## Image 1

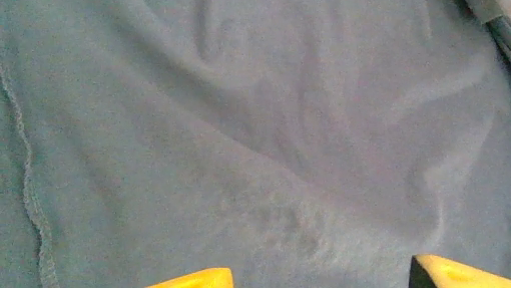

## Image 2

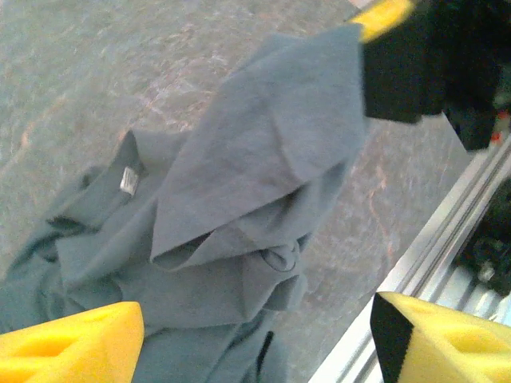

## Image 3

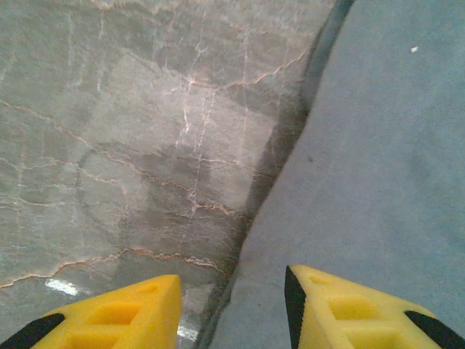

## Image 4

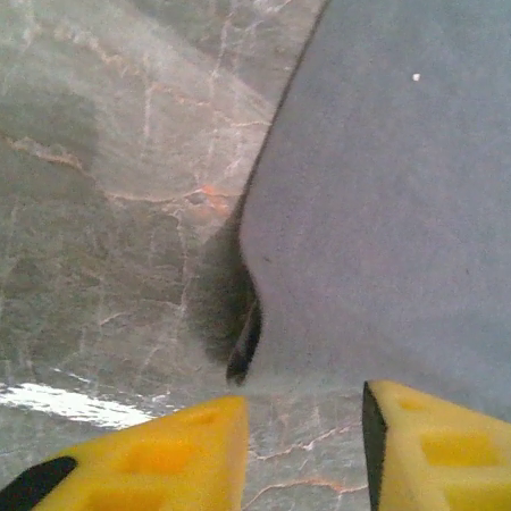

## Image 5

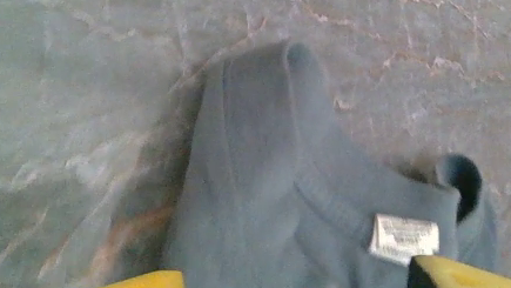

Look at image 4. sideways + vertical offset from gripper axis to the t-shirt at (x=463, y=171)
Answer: right 6.1 cm, then up 2.1 cm
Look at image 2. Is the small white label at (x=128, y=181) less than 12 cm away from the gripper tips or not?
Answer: no
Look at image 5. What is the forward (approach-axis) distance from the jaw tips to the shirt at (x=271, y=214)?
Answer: 6.3 cm
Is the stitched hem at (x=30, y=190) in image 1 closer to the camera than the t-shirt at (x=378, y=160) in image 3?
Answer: no
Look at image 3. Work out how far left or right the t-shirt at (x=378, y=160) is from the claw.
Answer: right 7.7 cm
